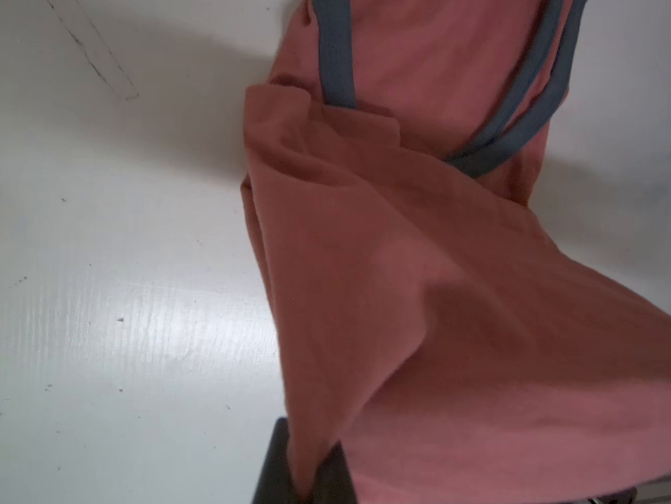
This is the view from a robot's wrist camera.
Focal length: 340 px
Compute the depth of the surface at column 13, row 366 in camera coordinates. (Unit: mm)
~180 millimeters.
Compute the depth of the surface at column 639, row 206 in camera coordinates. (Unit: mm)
~359 millimeters.
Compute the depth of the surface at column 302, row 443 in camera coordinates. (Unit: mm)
~75 millimeters.
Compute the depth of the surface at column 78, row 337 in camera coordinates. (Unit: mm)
~190 millimeters.
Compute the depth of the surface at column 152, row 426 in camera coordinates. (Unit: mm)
~219 millimeters.
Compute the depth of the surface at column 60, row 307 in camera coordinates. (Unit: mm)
~184 millimeters.
